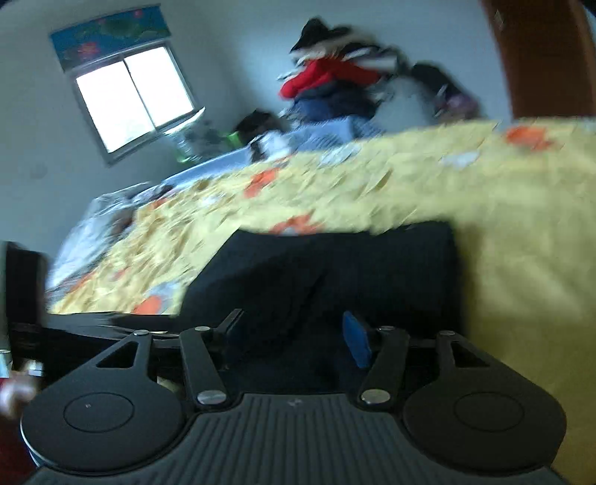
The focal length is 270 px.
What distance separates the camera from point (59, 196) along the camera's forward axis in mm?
1655

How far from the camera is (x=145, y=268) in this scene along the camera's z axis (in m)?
0.508

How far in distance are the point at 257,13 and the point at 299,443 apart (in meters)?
3.270

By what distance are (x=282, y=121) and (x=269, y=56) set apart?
2.473 feet

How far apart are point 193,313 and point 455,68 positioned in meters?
2.520

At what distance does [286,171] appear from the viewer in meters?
0.647

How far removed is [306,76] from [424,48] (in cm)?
109.5

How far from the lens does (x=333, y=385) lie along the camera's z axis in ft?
0.455

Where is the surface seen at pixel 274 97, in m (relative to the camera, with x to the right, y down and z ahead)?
(-0.204, -1.650, 2.756)

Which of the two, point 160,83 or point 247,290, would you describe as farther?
point 160,83

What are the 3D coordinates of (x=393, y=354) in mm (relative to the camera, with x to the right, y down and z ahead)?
(30, 31, 76)

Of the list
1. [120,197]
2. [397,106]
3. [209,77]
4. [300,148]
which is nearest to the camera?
[300,148]

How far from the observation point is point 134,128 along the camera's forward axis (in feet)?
6.982

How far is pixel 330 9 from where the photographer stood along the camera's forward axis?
1.828 metres

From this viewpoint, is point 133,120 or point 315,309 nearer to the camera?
point 315,309

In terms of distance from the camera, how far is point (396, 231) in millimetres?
224

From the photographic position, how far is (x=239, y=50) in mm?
2539

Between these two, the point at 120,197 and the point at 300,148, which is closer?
the point at 300,148

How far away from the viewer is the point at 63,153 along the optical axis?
164.2 cm

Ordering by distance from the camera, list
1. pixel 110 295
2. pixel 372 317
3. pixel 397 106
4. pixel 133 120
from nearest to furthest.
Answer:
pixel 372 317
pixel 110 295
pixel 397 106
pixel 133 120

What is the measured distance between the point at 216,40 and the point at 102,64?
55.20 inches

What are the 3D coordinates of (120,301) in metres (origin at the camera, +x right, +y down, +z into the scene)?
(-0.313, 0.095, 0.435)

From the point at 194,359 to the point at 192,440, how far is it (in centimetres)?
3.3
